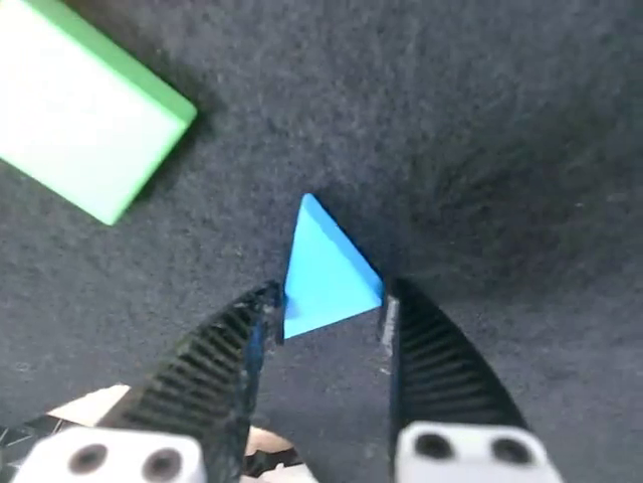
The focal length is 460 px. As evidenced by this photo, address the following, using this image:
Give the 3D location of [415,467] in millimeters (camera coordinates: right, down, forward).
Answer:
(16, 37, 73)

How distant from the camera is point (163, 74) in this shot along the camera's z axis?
0.330 ft

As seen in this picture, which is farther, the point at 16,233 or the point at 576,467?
the point at 576,467

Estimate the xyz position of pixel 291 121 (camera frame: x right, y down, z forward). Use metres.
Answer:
(-0.005, -0.026, 0.105)

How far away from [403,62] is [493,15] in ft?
0.06

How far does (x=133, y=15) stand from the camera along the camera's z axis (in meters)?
0.09

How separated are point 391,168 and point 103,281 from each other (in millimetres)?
96

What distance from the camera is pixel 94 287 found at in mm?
146

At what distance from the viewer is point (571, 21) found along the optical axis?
0.289ft

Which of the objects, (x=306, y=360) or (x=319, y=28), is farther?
(x=306, y=360)

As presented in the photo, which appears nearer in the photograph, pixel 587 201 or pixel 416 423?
pixel 416 423

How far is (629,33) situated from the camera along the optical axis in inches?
3.50

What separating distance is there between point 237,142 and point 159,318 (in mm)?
75

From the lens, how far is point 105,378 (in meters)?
0.18

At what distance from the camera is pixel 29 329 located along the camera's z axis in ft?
0.54

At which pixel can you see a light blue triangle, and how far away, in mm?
(328, 273), 125 mm

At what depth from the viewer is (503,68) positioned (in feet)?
0.31

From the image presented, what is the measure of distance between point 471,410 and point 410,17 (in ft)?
0.25

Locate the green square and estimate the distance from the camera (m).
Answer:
[84, 121], 0.096 m
